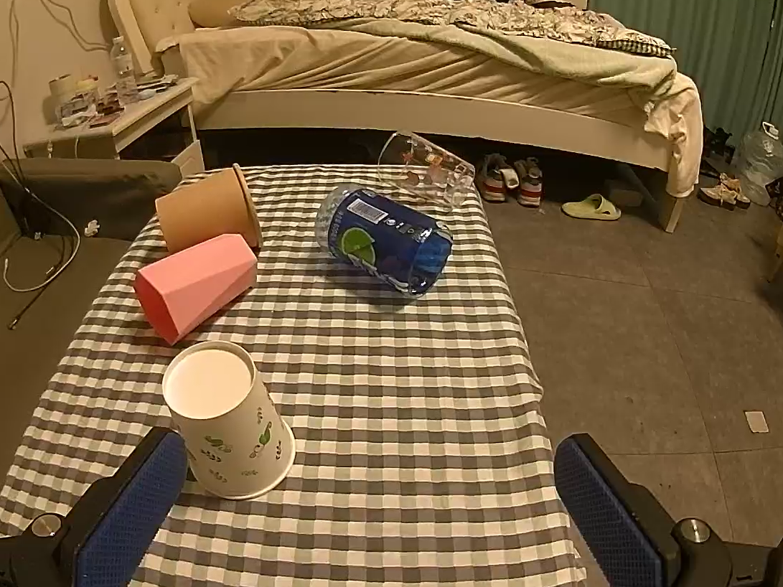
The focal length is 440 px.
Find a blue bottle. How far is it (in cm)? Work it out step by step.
Pixel: (387, 247)
Endpoints: (321, 209), (443, 268)
Size in pixels = sqrt((443 - 321)**2 + (268 - 209)**2) = 136 px
True size ~ 11.9 cm
Distance = focal length * true size / size in pixels = 440 * 11.9 / 136 = 38.5 cm
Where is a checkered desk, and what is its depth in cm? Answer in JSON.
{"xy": [373, 542], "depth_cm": 23.1}
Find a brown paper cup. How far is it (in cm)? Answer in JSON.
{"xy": [208, 215], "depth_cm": 37.5}
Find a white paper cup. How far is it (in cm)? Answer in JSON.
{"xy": [230, 434], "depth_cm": 21.4}
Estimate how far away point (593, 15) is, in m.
1.537
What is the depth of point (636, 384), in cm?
93.5
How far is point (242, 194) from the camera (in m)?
0.380
